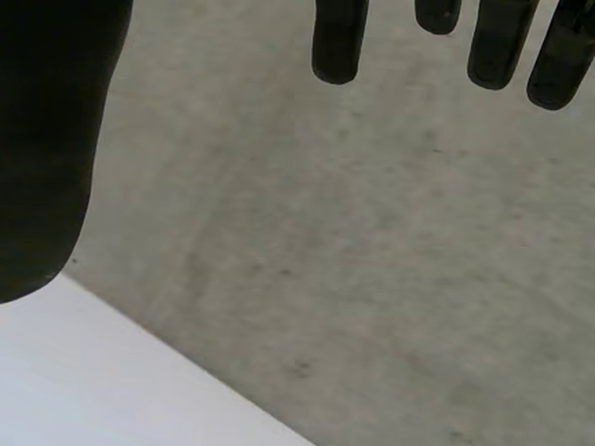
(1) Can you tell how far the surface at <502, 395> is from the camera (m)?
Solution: Approximately 0.620 meters
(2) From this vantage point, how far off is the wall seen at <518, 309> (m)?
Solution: Approximately 0.614 meters
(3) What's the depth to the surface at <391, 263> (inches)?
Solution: Approximately 25.7 inches
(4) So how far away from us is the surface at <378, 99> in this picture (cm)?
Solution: Approximately 65.2 centimeters
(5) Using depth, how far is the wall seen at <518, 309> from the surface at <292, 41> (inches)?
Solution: Approximately 16.7 inches
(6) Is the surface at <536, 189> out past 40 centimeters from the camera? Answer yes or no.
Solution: Yes
